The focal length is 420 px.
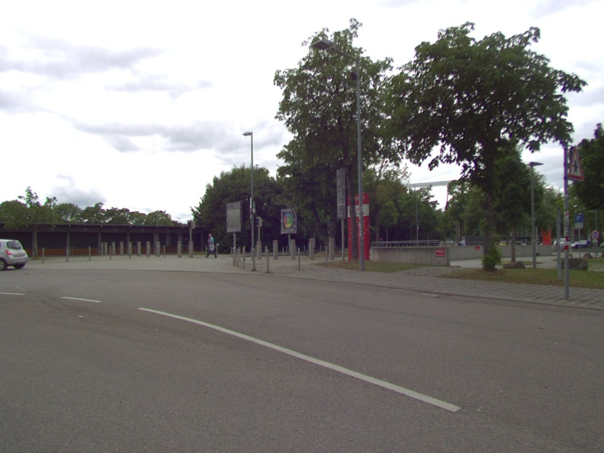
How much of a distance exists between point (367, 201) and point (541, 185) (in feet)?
34.9

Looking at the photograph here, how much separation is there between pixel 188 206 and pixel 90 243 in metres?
13.9

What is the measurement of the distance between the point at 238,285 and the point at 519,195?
59.9 ft

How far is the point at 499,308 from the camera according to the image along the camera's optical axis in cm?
794

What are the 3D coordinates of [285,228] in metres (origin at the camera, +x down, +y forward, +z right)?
(0.22, 47.68, -1.99)

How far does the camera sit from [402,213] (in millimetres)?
78217

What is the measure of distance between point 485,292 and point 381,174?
34.7m

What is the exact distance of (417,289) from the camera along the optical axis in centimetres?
1089

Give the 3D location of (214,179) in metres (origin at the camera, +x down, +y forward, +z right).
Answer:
(-5.77, 52.51, -11.08)

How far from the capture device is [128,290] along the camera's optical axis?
1086cm

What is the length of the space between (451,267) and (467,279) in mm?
3566

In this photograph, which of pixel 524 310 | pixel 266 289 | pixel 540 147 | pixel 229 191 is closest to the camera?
pixel 524 310

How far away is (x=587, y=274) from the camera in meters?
11.9

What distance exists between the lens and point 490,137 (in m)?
14.1

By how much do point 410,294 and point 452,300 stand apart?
1.28 metres

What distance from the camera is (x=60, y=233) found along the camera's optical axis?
43.0 meters

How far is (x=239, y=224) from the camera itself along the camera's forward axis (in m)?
39.1

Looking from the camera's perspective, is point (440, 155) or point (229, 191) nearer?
point (440, 155)

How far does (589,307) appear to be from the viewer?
7.77m

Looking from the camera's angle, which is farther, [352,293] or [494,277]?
[494,277]

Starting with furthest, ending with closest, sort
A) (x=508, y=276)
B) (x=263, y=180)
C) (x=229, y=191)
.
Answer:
(x=263, y=180)
(x=229, y=191)
(x=508, y=276)

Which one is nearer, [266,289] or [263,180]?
[266,289]

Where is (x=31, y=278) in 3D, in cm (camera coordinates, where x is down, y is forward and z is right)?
(181, 1458, -962)
